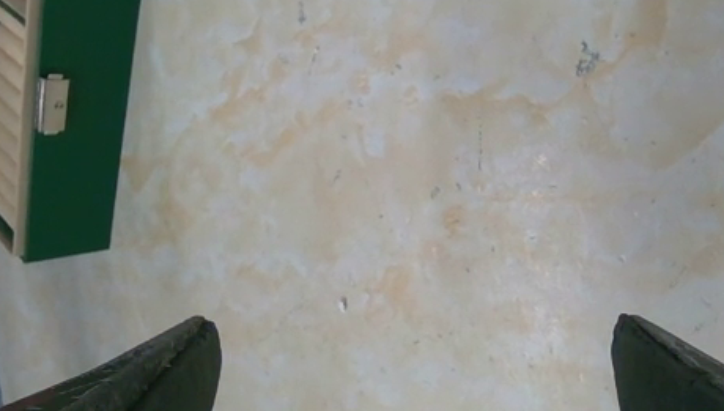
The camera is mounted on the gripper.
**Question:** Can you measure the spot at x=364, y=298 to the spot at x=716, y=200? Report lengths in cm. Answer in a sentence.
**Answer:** In the real scene, the spot at x=364, y=298 and the spot at x=716, y=200 are separated by 17.5cm, point to point.

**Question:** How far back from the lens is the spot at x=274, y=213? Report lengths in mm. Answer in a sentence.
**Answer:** The spot at x=274, y=213 lies at roughly 377mm from the camera.

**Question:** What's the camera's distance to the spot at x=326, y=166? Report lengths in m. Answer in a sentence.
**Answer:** In camera coordinates, the spot at x=326, y=166 has a depth of 0.345m.

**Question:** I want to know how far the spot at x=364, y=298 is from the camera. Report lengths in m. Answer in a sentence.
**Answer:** The range from the camera to the spot at x=364, y=298 is 0.338m.

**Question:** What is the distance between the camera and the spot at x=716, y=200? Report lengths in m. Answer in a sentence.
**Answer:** The distance between the lens and the spot at x=716, y=200 is 0.216m.

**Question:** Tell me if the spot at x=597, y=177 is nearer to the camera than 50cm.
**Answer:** Yep.

